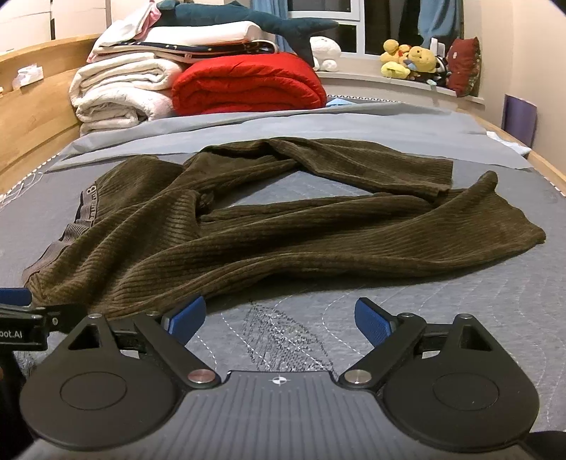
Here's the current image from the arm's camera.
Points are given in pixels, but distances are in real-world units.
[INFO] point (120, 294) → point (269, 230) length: 0.209m.
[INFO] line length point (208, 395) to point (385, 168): 0.546m.
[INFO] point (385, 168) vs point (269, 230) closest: Point (269, 230).
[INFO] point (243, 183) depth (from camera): 0.487m.
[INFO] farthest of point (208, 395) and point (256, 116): Point (256, 116).
